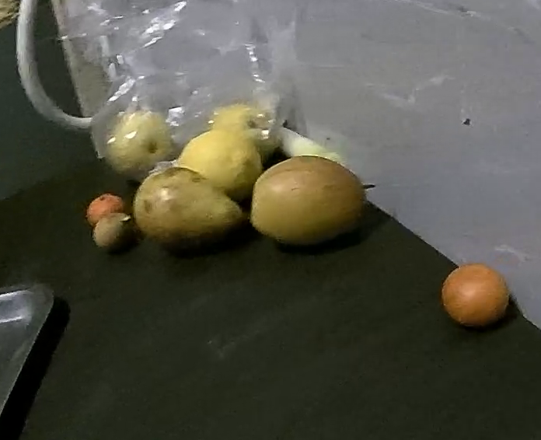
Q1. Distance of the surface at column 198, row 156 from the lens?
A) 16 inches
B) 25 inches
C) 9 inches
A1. A

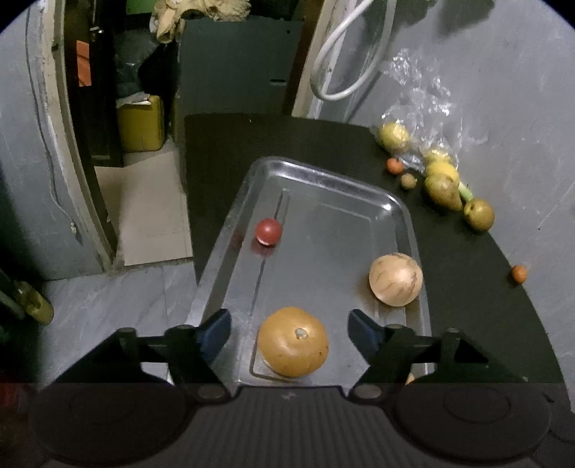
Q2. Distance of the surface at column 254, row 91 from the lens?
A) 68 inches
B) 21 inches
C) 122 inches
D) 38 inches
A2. D

